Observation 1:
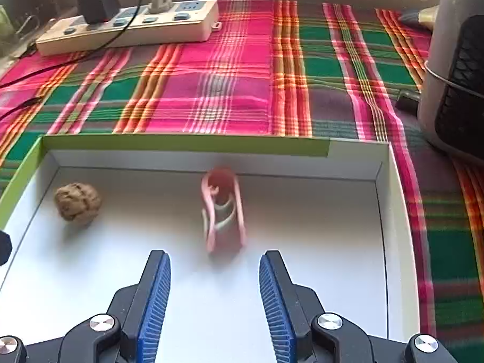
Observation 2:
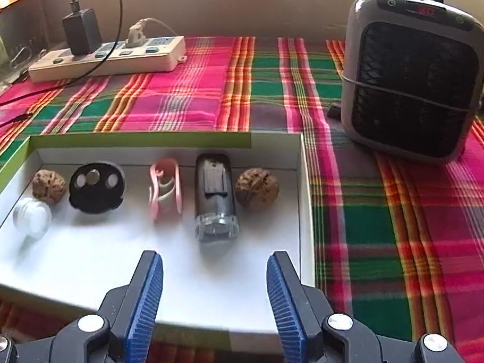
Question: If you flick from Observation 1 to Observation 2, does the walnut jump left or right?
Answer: right

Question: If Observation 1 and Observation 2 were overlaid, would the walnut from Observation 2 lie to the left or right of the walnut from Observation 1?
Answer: right

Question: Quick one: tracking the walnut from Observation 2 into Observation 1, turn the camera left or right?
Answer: left

